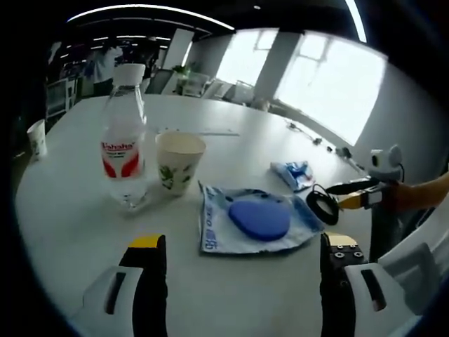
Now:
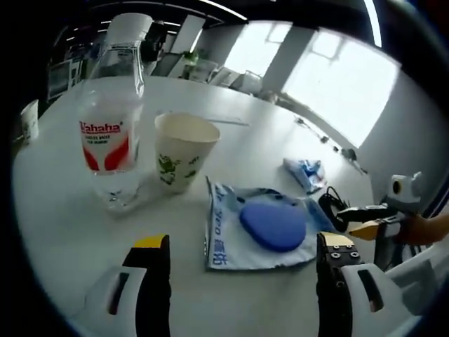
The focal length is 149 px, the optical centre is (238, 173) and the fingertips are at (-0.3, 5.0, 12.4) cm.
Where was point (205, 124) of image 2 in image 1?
[195, 139]
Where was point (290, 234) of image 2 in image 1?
[273, 225]
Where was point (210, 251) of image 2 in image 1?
[202, 238]
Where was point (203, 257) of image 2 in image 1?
[197, 243]
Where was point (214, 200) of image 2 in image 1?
[205, 199]
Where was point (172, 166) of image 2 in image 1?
[170, 174]
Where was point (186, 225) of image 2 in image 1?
[183, 220]
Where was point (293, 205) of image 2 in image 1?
[278, 202]
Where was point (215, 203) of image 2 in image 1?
[206, 201]
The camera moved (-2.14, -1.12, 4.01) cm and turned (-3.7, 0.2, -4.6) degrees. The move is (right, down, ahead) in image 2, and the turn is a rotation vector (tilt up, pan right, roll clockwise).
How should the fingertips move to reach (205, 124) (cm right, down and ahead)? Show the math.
In image 1: (195, 139)
Lens distortion: small
With the camera's turn undone = (195, 139) rotated by (3.7, -0.2, 4.6) degrees = (197, 125)
Disparity in x = 197 − 205 = -8 px, too small to triangulate
Depth by eye ≈ 16.8 cm
Right of the camera ≈ -4.0 cm
Down from the camera ≈ -5.8 cm
Offset = (right, down, depth) − fingertips = (-4.0, -5.8, 16.8) − (-0.3, 5.0, 12.4) = (-3.7, -10.8, 4.4) cm
Is that point where the fingertips would close? no
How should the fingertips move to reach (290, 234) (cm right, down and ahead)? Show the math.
In image 1: (273, 225)
Lens distortion: too large to triangulate
Depth by eye ≈ 18.1 cm
Right of the camera ≈ 7.0 cm
Down from the camera ≈ 8.2 cm
Offset = (right, down, depth) − fingertips = (7.0, 8.2, 18.1) − (-0.3, 5.0, 12.4) = (7.3, 3.2, 5.7) cm
Is that point where the fingertips would close? no
